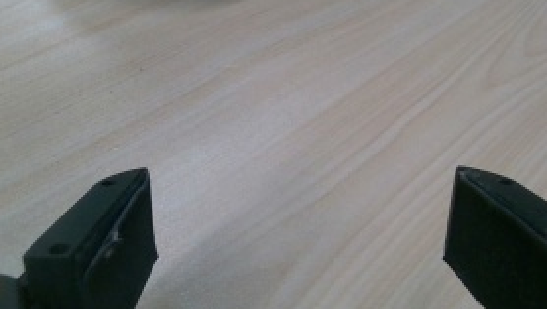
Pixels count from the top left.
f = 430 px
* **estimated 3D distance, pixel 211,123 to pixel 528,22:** 19.8 centimetres.
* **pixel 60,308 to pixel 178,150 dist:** 9.5 centimetres.
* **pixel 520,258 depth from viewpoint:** 7.5 centimetres.
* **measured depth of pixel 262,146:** 16.5 centimetres.
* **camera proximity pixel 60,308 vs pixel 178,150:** Pixel 60,308.
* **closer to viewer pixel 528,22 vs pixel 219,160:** Pixel 219,160.
